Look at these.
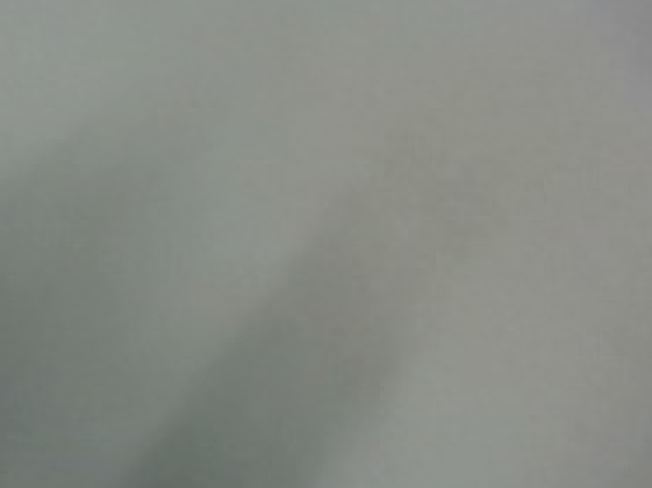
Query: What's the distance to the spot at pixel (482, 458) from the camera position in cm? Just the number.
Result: 21.5
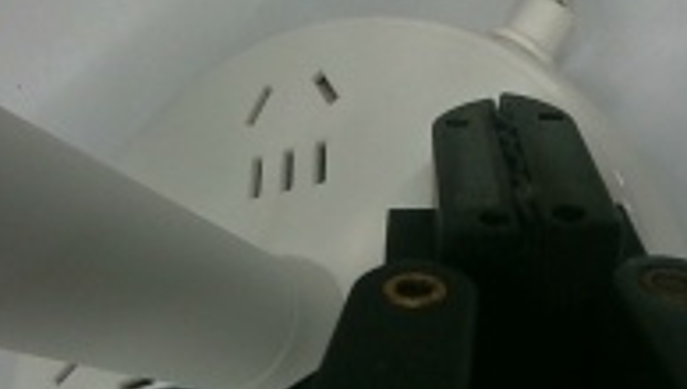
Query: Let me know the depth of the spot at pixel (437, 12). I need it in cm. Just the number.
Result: 16.8
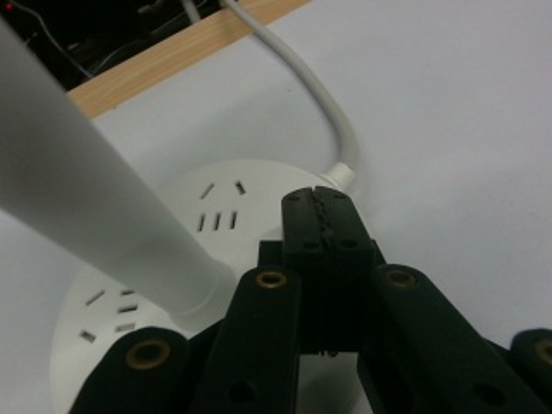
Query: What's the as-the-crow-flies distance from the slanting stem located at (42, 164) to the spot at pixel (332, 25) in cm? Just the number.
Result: 21.9
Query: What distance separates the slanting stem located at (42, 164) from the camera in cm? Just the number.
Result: 6.2
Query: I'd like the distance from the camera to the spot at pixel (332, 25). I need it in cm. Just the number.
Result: 23.7
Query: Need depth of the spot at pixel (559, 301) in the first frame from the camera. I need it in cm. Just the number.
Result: 24.1
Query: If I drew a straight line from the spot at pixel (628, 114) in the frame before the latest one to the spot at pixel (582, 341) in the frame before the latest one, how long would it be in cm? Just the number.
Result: 7.1
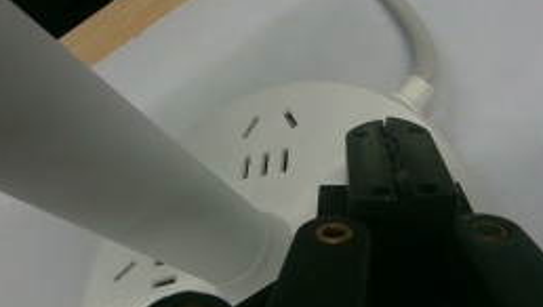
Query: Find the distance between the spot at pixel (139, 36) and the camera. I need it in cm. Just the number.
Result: 27.2
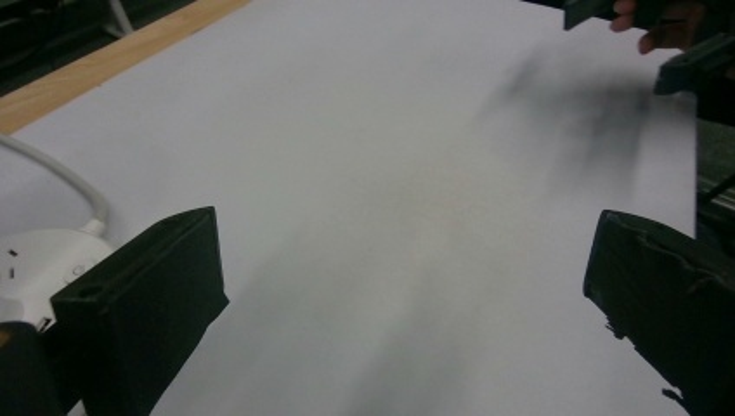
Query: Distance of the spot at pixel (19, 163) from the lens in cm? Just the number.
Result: 29.0
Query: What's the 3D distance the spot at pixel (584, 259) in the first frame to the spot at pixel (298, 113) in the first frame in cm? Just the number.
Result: 10.1
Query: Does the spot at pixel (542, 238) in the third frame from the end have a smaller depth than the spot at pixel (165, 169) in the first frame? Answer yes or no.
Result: yes
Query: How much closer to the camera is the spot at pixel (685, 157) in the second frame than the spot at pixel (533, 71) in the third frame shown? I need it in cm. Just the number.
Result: 4.2
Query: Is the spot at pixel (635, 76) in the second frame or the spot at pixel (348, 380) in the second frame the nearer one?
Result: spot at pixel (348, 380) in the second frame
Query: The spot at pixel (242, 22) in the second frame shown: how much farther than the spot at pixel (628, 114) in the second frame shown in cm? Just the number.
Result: 6.2
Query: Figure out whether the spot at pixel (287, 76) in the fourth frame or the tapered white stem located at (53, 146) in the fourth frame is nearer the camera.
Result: tapered white stem located at (53, 146) in the fourth frame
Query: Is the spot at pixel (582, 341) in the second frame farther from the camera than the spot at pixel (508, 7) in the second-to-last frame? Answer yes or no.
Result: no
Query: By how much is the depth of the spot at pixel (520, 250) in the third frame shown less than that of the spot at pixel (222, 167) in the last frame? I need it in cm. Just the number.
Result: 16.3
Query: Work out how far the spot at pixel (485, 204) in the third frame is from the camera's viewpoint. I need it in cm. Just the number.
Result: 14.4
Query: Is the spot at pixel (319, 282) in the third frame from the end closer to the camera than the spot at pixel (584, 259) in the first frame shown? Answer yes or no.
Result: yes
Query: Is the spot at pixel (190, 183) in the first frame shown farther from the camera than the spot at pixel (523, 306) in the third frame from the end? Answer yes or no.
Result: yes
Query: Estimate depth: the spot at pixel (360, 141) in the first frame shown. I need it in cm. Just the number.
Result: 24.9
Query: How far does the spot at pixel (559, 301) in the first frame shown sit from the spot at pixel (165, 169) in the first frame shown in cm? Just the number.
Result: 12.6
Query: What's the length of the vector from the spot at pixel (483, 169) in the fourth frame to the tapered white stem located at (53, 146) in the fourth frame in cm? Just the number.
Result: 11.5
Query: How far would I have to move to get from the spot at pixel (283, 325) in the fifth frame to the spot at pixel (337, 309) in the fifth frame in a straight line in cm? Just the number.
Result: 3.2
